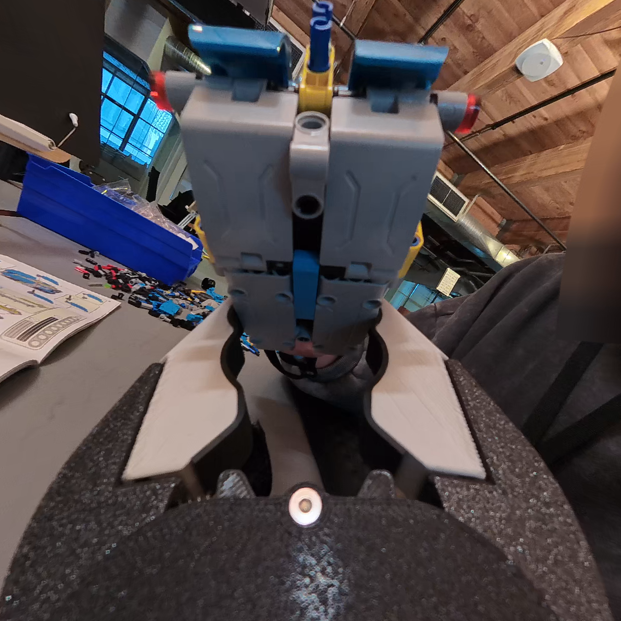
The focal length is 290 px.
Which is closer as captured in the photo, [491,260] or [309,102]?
[309,102]

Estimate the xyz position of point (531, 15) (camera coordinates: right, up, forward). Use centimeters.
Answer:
(170.1, 226.7, 229.9)

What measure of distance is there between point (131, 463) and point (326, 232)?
2.81 inches

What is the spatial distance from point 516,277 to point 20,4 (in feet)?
2.24

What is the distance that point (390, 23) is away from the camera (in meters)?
2.89

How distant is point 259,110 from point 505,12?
3613 millimetres

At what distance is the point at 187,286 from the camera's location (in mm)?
667

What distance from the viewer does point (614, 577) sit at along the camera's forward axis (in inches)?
7.19

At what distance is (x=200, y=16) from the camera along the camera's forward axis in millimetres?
753

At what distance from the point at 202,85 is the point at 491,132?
174.02 inches

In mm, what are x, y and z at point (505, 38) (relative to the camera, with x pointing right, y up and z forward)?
(1661, 2303, 2528)

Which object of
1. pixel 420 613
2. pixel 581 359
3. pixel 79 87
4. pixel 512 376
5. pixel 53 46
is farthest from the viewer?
pixel 79 87

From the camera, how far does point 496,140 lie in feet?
11.42

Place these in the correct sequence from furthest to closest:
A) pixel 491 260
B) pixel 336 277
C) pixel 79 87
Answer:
1. pixel 491 260
2. pixel 79 87
3. pixel 336 277

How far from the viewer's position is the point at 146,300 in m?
0.44

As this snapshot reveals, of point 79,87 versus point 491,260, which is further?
point 491,260

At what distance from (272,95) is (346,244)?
3.9 centimetres

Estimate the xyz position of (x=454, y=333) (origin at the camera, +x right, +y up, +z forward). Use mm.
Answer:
(197, -33, 389)

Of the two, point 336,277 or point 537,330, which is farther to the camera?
point 537,330

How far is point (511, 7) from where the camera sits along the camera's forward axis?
231.9cm

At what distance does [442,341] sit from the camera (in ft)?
1.29

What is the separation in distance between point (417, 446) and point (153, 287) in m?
0.54

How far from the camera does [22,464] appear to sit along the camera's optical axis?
5.82 inches
